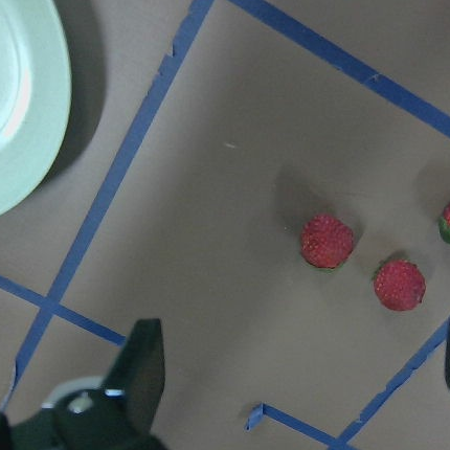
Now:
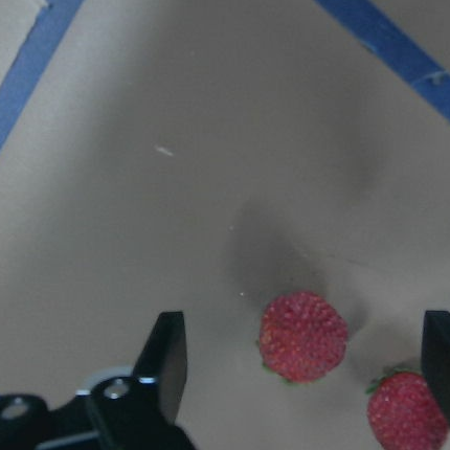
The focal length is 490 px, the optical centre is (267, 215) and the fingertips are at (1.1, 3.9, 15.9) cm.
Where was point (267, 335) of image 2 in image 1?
[306, 241]
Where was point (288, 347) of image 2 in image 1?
[320, 244]
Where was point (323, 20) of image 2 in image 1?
[311, 57]
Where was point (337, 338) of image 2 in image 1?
[347, 235]
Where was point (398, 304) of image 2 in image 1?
[380, 214]
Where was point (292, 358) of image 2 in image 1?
[323, 249]
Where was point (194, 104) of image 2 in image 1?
[245, 115]
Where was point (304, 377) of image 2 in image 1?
[331, 260]
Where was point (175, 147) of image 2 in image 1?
[236, 142]
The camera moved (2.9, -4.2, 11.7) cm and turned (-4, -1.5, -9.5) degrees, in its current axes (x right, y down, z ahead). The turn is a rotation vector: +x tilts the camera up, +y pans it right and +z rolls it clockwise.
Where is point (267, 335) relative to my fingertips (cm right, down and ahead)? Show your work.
Match in image 1: (306, 241)
Lens distortion: small
Without the rotation = (306, 241) rotated by (4, 1.5, 9.5) degrees = (317, 214)
Disparity in y = 214 - 335 = -121 px
Pixels from centre = 214 - 215 = -1 px
Depth = (focal length * move down - pixels from centre * move ahead) / disparity = (490 * (-4.2) - (-1) * 11.7) / (-121) = (-2058 - (-11.7)) / (-121) = -2046.3 / (-121) = 16.9 cm
Right of the camera = (x - centre x) * depth / focal length = (267 - 267) * 16.9 / 490 = 0.0 cm
Down from the camera = (y - centre y) * depth / focal length = (335 - 215) * 16.9 / 490 = 4.1 cm
Offset = (right, down, depth) - fingertips = (0.0, 4.1, 16.9) - (1.1, 3.9, 15.9) = (-1.1, 0.2, 1.0) cm
Between the fingers? maybe
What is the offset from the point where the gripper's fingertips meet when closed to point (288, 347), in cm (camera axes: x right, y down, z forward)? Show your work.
Match in image 1: (320, 244)
Lens distortion: small
Without the rotation = (320, 244) rotated by (4, 1.5, 9.5) degrees = (330, 219)
Disparity in y = 219 - 347 = -128 px
Pixels from centre = 219 - 215 = 4 px
Depth = (focal length * move down - pixels from centre * move ahead) / disparity = (490 * (-4.2) - 4 * 11.7) / (-128) = (-2058 - 46.8) / (-128) = -2104.8 / (-128) = 16.4 cm
Right of the camera = (x - centre x) * depth / focal length = (288 - 267) * 16.4 / 490 = 0.7 cm
Down from the camera = (y - centre y) * depth / focal length = (347 - 215) * 16.4 / 490 = 4.4 cm
Offset = (right, down, depth) - fingertips = (0.7, 4.4, 16.4) - (1.1, 3.9, 15.9) = (-0.4, 0.5, 0.5) cm
Between the fingers? yes
